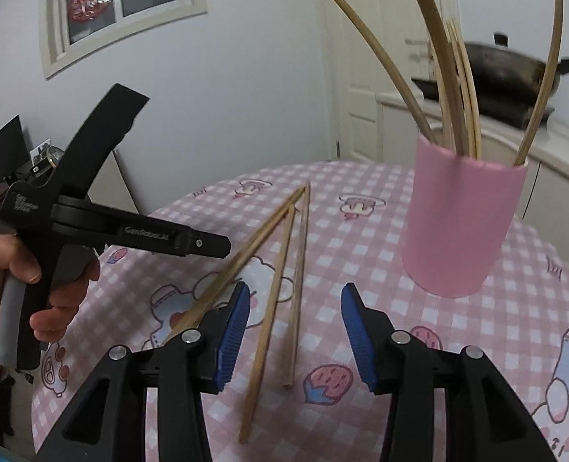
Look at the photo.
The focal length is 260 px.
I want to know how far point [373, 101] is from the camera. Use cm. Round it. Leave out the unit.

115

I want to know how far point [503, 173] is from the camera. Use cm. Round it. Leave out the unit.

9

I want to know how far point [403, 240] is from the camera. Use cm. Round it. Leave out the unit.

22

